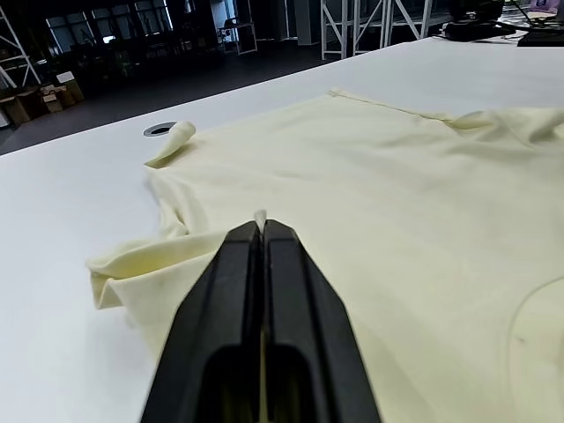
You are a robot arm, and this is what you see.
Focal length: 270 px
> is point (485, 154) more distant from the lens than point (178, 144)
Answer in JSON.
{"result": false}
> Determine whether point (203, 186) is positioned at a distance of less than 100 millimeters from the camera. Answer in JSON.
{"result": false}
> Estimate how far from the lens point (299, 153) is. In millimeters, please. Answer in JSON.
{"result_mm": 309}
> What's the camera's distance to point (523, 120)? In millimeters, please. Answer in JSON.
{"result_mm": 267}
> How far off is point (371, 133) from whoever took this picture? In millimeters, please. Answer in JSON.
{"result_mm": 327}
> Depth to point (170, 163), please. In millimeters, please. Answer in JSON.
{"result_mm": 332}
> Length of the straight line joining point (523, 120) and point (299, 153)? In millimeters, please. Answer in JSON.
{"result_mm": 229}
